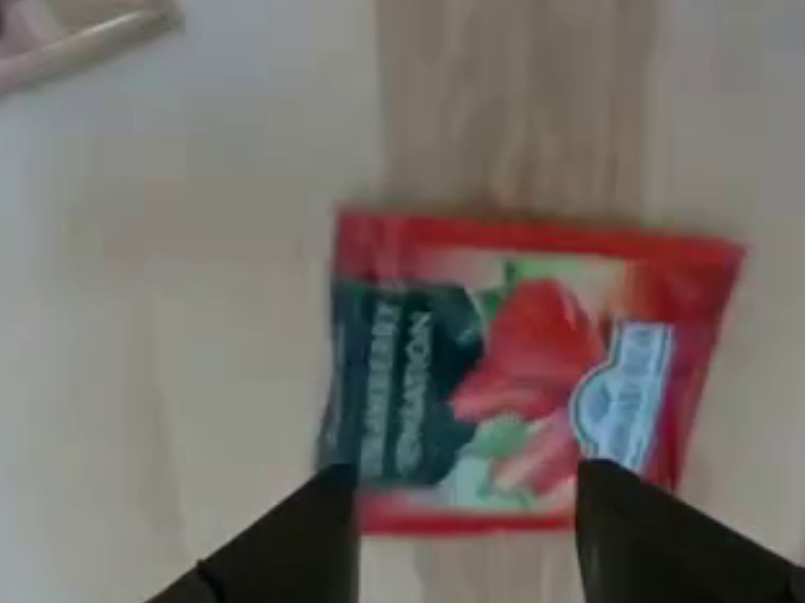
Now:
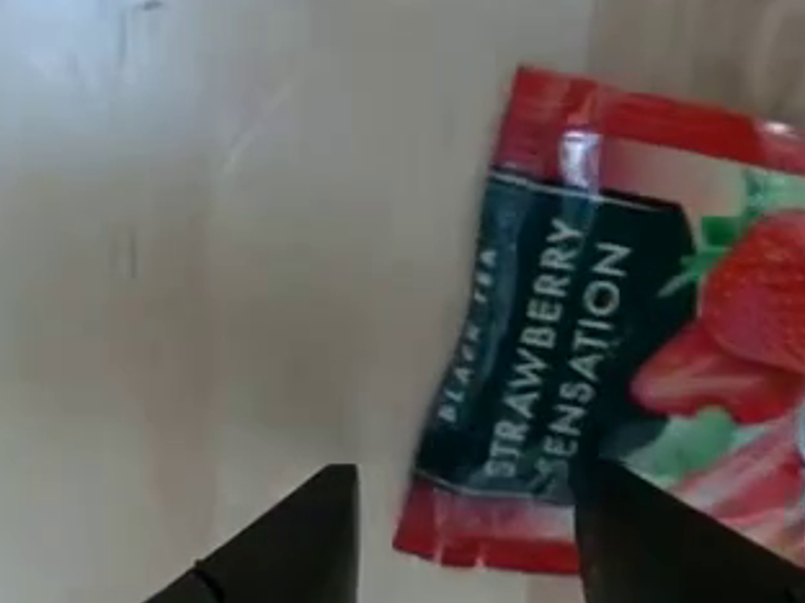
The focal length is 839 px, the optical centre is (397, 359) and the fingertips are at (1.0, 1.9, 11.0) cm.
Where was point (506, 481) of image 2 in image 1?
[376, 476]
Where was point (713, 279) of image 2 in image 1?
[492, 329]
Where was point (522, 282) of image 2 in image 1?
[363, 346]
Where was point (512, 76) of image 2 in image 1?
[337, 220]
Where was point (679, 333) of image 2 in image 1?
[475, 366]
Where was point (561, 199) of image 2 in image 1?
[380, 291]
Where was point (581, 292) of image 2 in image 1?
[404, 347]
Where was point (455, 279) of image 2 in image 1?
[320, 346]
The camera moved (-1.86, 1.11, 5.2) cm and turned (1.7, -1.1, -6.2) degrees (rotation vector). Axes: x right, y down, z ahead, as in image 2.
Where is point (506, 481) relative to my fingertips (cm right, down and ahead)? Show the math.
In image 1: (376, 476)
Lens distortion: small
Corrected for the turn = (376, 476) rotated by (-1.7, 1.1, 6.2) degrees = (378, 499)
Parallax in x = 378 - 506 = -128 px
Pixels from centre = 378 - 397 = -19 px
Depth = (focal length · move right - pixels from centre · move ahead) / parallax = (839 · (-1.86) - (-19) · 5.2) / (-128) = (-1560.54 - (-98.8)) / (-128) = -1461.74 / (-128) = 11.4 cm
Right of the camera = (x - centre x) · depth / focal length = (506 - 397) · 11.4 / 839 = 1.5 cm
Down from the camera = (y - centre y) · depth / focal length = (481 - 359) · 11.4 / 839 = 1.7 cm
From the fingertips = (right, down, depth) - fingertips = (1.5, 1.7, 11.4) - (1.0, 1.9, 11.0) = (0.5, -0.2, 0.4) cm
Would the fingertips close on that exact spot? maybe
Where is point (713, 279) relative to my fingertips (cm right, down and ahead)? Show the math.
In image 1: (492, 329)
Lens distortion: small
Corrected for the turn = (492, 329) rotated by (-1.7, 1.1, 6.2) degrees = (510, 365)
Parallax in x = 510 - 713 = -203 px
Pixels from centre = 510 - 397 = 113 px
Depth = (focal length · move right - pixels from centre · move ahead) / parallax = (839 · (-1.86) - 113 · 5.2) / (-203) = (-1560.54 - 587.6) / (-203) = -2148.14 / (-203) = 10.6 cm
Right of the camera = (x - centre x) · depth / focal length = (713 - 397) · 10.6 / 839 = 4.0 cm
Down from the camera = (y - centre y) · depth / focal length = (279 - 359) · 10.6 / 839 = -1.0 cm
From the fingertips = (right, down, depth) - fingertips = (4.0, -1.0, 10.6) - (1.0, 1.9, 11.0) = (3.0, -2.9, -0.4) cm
Would the fingertips close on that exact spot? no
